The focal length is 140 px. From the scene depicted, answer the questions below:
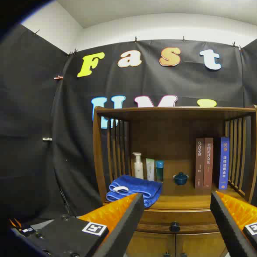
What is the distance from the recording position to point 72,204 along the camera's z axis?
4.148ft

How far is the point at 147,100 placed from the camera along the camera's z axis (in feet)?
3.65

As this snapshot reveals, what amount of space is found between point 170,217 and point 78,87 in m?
1.36

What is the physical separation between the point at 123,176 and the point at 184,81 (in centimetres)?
95.2

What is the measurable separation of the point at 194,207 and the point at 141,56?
135.1 cm

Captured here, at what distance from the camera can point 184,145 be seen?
710mm

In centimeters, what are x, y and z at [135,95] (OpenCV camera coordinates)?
(4.5, -30.4, 114.6)

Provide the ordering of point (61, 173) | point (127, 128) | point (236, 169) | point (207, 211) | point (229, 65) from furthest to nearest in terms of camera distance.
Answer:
1. point (61, 173)
2. point (229, 65)
3. point (127, 128)
4. point (236, 169)
5. point (207, 211)

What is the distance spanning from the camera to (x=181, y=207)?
40.1 cm

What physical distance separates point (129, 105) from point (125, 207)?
1079 millimetres

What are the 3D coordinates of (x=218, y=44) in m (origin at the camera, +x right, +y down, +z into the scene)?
(0.794, -1.029, 1.008)

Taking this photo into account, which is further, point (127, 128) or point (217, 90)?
point (217, 90)

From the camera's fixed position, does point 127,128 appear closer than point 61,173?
Yes

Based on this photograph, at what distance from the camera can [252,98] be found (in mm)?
820

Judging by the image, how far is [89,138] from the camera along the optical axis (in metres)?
1.22

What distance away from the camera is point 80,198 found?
4.114 feet

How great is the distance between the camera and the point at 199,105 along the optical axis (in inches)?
39.82
